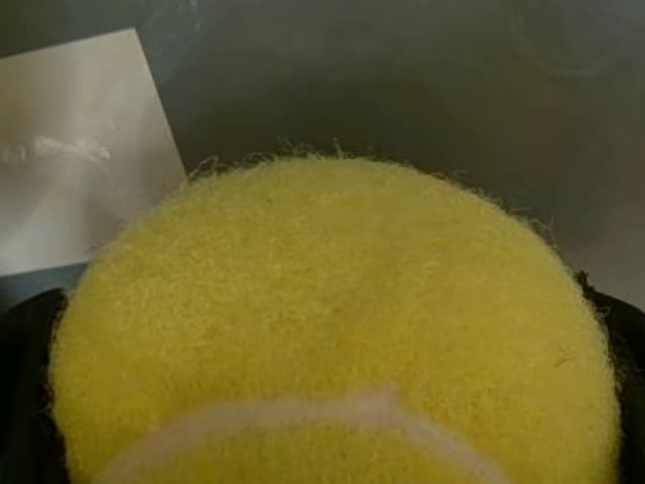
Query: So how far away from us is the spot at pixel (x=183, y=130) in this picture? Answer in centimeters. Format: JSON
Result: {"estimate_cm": 14.5}
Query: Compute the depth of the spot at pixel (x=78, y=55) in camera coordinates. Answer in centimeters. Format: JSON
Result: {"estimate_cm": 14.0}
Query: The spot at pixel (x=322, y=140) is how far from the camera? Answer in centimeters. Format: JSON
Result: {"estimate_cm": 14.5}
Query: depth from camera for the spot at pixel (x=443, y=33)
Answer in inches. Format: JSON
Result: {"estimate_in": 5.4}
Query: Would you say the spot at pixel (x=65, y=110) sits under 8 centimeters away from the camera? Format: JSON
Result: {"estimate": false}
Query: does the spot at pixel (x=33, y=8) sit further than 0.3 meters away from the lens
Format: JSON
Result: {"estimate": false}
